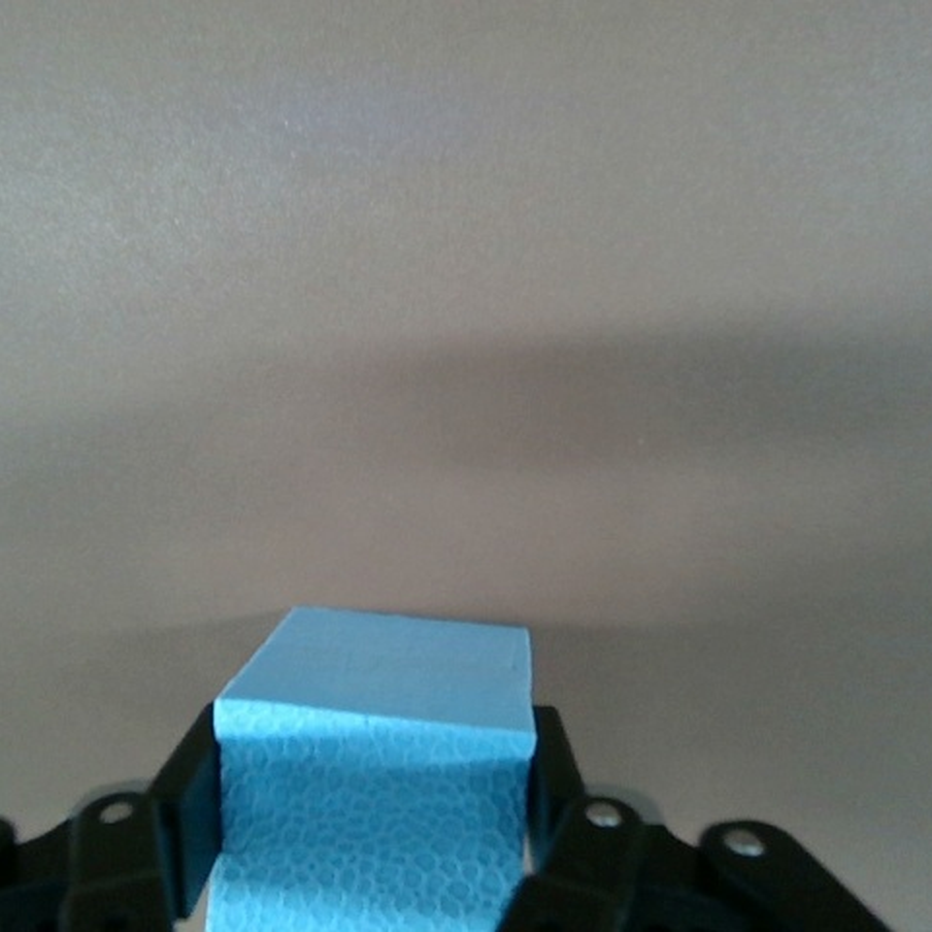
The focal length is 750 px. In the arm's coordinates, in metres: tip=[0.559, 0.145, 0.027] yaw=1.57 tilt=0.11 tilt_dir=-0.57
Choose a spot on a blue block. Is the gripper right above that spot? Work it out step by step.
Blue block: at (373, 797)
Going straight down, the gripper lands at: (386, 742)
Error right in the image ≈ 0.000 m
Error up in the image ≈ 0.005 m (as if seen from straight overhead; perspective puts the point's pixel below the landing spot)
Image right, in the arm's axes = (cos(yaw), sin(yaw)) = (cos(1.57), sin(1.57)) = (0.001, 1.000)
Image up, in the arm's axes = (-sin(yaw), cos(yaw)) = (-1.000, 0.001)
Move = error right × image right + error up × image up = 0.000 × (0.001, 1.000) + 0.005 × (-1.000, 0.001) = (-0.005, 0.000) m
Goal = tip + move = (0.559, 0.145) + (-0.005, 0.000) = (0.554, 0.145) m
Distance to move = √((-0.005)² + 0.000²) = 0.005 m
Lined up (within 0.02 m)? 0.005 < 0.02, so yes
